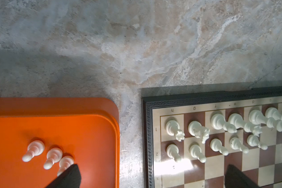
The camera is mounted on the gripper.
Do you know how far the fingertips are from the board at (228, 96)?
It's 16.1cm.
